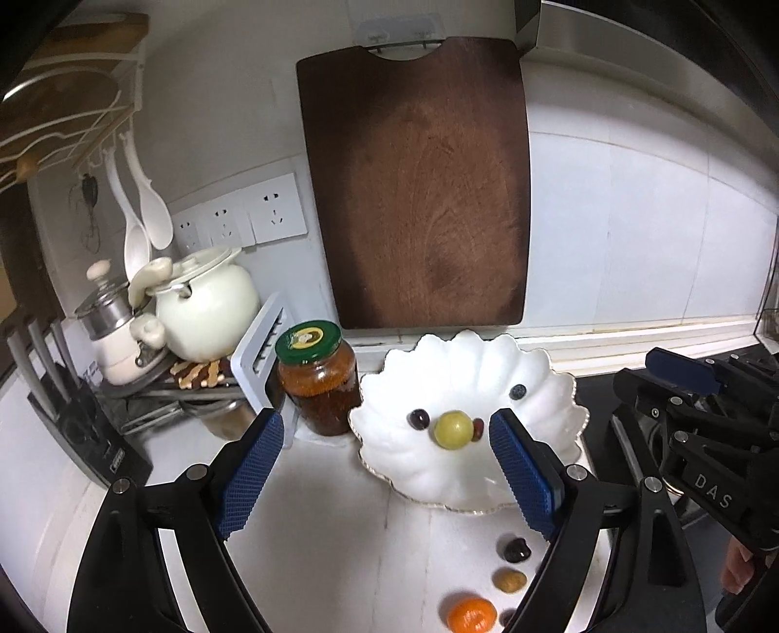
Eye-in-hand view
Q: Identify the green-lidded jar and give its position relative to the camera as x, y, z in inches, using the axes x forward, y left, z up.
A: (13.2, 3.1, -1.5)
